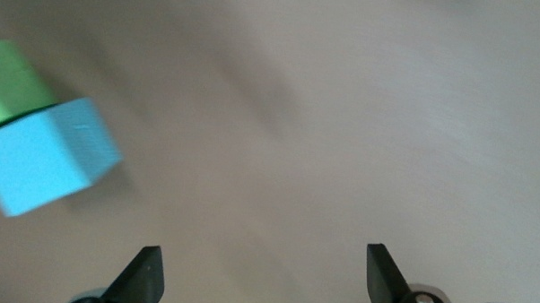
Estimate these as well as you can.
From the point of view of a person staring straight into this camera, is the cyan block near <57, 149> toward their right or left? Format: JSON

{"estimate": "right"}

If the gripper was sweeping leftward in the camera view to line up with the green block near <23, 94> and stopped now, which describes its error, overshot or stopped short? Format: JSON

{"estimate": "stopped short"}

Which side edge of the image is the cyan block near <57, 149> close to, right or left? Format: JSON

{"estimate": "left"}

